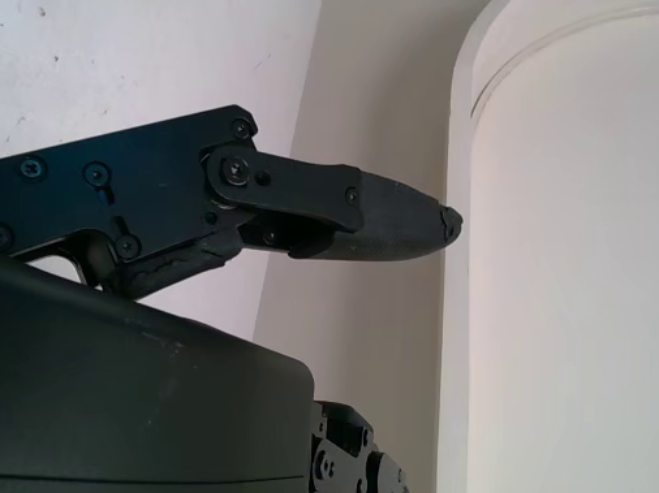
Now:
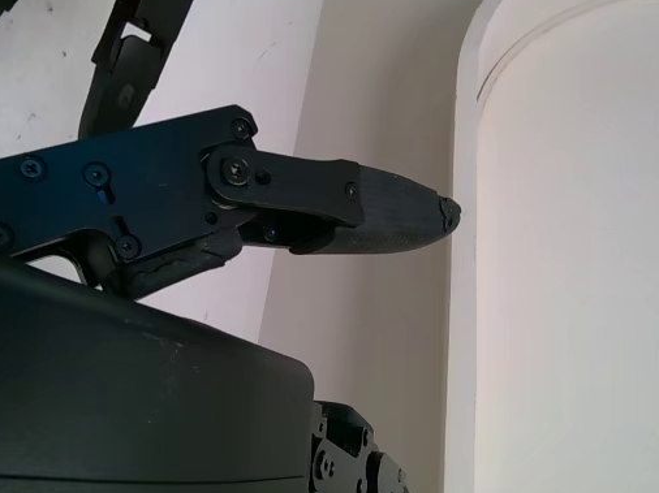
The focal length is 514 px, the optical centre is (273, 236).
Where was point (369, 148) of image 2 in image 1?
[364, 158]
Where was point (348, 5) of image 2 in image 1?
[344, 19]
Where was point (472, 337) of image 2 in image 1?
[464, 350]
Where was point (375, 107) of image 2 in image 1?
[370, 119]
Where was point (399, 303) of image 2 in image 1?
[392, 315]
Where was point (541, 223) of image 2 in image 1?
[534, 236]
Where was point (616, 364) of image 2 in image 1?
[609, 379]
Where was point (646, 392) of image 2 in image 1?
[639, 407]
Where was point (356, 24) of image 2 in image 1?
[352, 37]
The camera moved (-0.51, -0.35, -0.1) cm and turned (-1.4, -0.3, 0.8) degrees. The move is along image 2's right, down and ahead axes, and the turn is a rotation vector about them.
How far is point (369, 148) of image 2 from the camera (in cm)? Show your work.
In image 1: (364, 158)
Lens distortion: small
Without the rotation = (364, 158) rotated by (1.4, 0.3, -0.8) degrees = (366, 144)
Disparity in y = 144 - 148 = -4 px, too small to triangulate
Depth ≈ 75.1 cm
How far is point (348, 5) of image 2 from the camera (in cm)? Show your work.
In image 1: (344, 19)
Lens distortion: small
Without the rotation = (344, 19) rotated by (1.4, 0.3, -0.8) degrees = (344, 3)
Disparity in x = 344 - 348 = -4 px, too small to triangulate
Depth ≈ 84.4 cm
